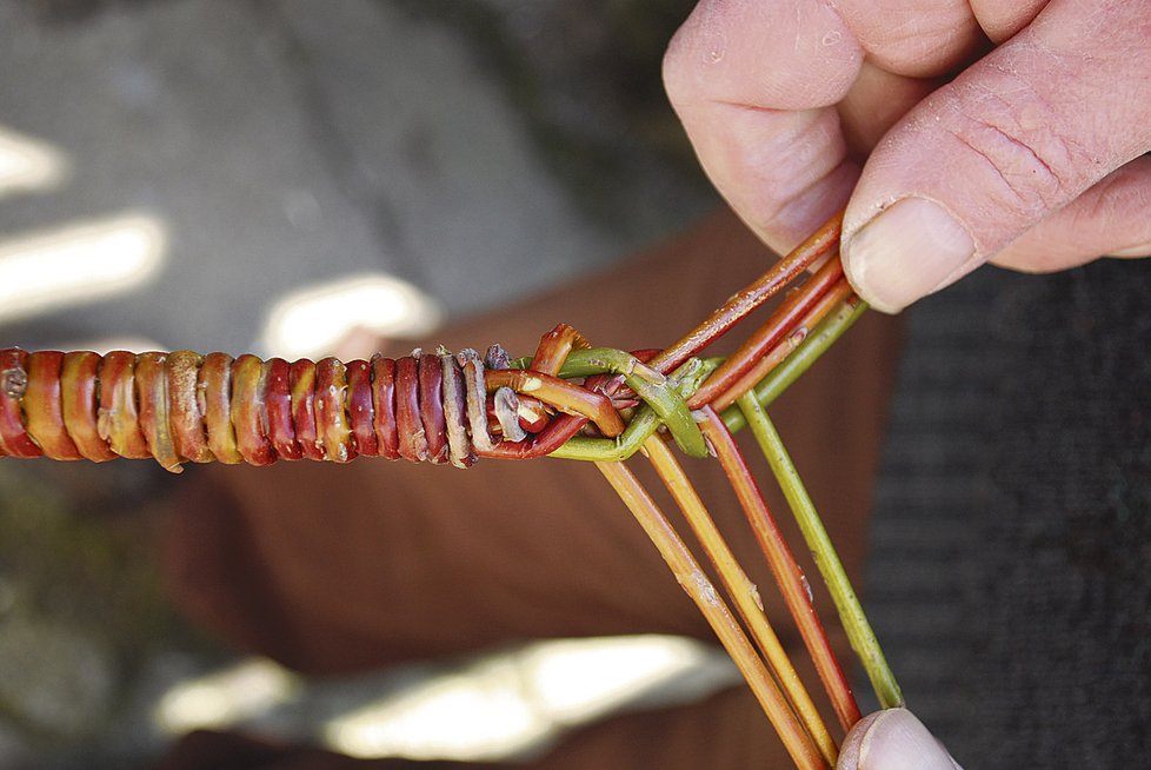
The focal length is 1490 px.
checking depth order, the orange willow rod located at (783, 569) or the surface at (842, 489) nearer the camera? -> The orange willow rod located at (783, 569)
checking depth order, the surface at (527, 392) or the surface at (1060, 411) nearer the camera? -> The surface at (527, 392)
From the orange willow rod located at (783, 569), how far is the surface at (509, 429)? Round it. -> Roughly 4 cm
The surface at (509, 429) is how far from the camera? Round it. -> Roughly 16 cm
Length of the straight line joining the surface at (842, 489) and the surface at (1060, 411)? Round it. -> Roughly 4 cm
